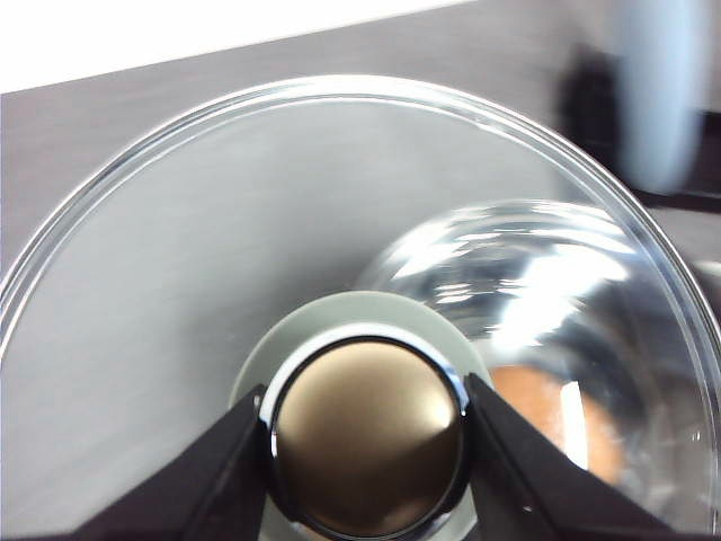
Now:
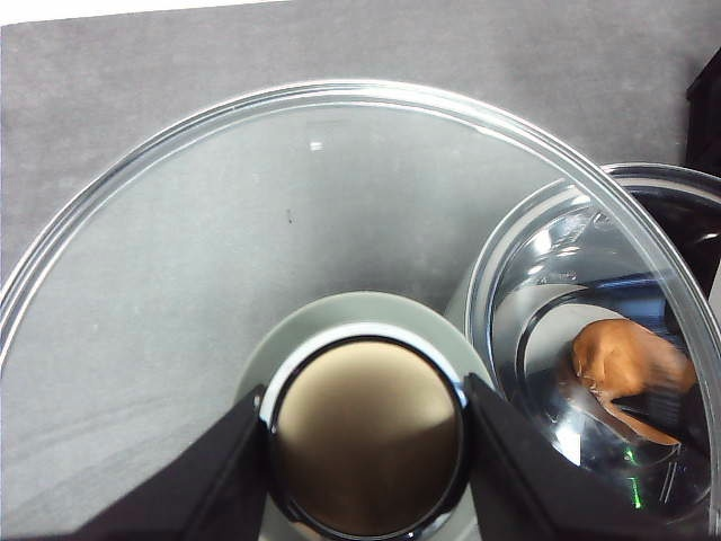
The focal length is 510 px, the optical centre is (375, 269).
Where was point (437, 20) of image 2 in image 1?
[309, 66]
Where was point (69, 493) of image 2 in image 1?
out of view
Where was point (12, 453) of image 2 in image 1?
out of view
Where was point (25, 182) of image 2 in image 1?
out of view
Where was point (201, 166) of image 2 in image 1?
[67, 251]
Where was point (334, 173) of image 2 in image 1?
[214, 238]
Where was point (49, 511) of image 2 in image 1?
out of view
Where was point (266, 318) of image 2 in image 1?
[151, 410]
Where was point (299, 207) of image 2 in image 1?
[180, 280]
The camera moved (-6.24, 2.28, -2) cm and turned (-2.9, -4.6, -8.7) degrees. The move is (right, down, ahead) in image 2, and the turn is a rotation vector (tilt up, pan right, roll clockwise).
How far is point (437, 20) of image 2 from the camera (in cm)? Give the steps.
Same point in image 1: (309, 66)
Lens distortion: small
Corrected for the turn = (309, 66) rotated by (2.9, 4.6, 8.7) degrees = (383, 32)
Parallax in x = 383 − 437 = -54 px
Pixels from centre = 383 − 375 = 8 px
Depth = (focal length × move right − pixels from centre × move ahead) / parallax = (510 × (-6.24) − 8 × (-2)) / (-54) = (-3182.4 − (-16)) / (-54) = -3166.4 / (-54) = 58.6 cm
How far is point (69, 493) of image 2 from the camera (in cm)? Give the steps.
Same point in image 1: out of view, so can't triangulate
Depth ≈ 40.0 cm
